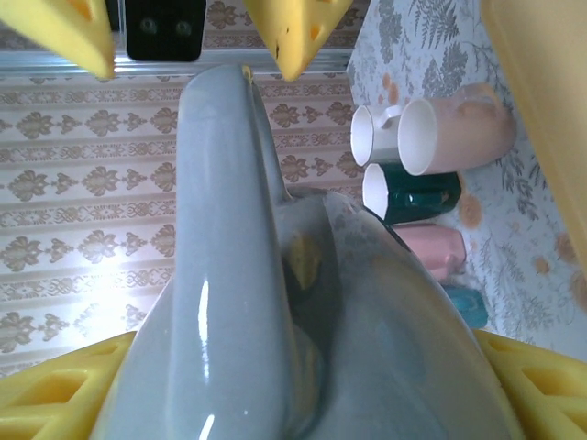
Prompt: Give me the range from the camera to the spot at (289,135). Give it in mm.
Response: It's roughly 831 millimeters from the lens.

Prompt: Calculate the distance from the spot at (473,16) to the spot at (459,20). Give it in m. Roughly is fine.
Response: Best guess: 0.03 meters.

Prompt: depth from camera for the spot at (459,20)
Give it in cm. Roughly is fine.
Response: Estimated at 45 centimeters.

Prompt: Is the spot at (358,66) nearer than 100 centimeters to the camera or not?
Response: Yes.

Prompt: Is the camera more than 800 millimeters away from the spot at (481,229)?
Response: No.

